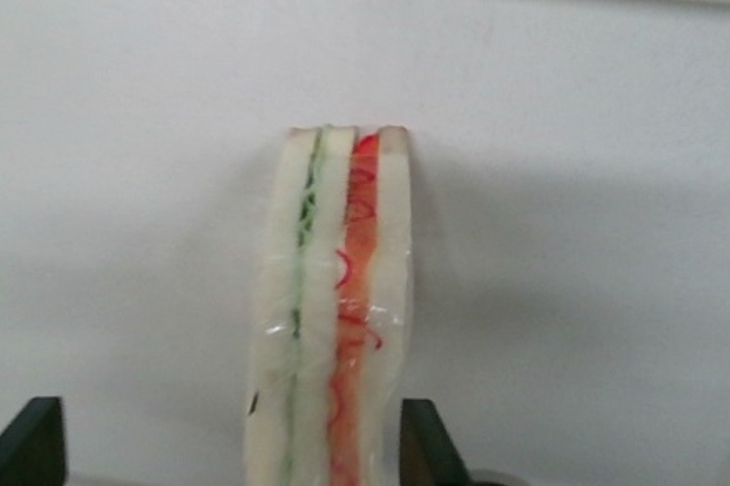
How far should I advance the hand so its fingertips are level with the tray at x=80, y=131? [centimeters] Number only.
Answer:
12.1
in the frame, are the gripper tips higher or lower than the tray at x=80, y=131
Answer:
lower
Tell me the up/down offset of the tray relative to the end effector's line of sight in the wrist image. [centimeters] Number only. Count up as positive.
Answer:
+6.5
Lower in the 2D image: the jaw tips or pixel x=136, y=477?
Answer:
pixel x=136, y=477
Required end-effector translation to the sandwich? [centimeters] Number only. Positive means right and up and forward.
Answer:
[+2.7, +0.2, +3.8]
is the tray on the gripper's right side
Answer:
no
